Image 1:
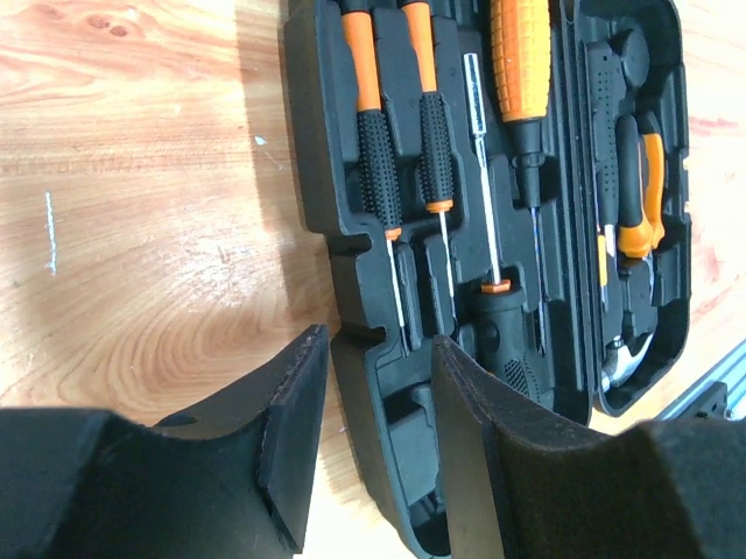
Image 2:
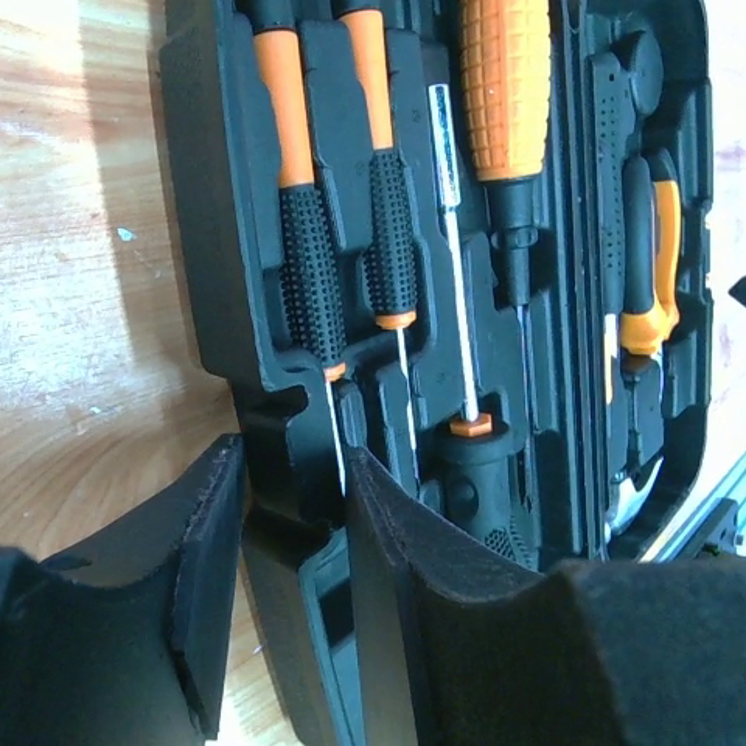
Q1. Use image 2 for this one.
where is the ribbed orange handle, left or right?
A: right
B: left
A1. A

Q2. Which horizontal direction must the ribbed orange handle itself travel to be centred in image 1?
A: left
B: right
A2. A

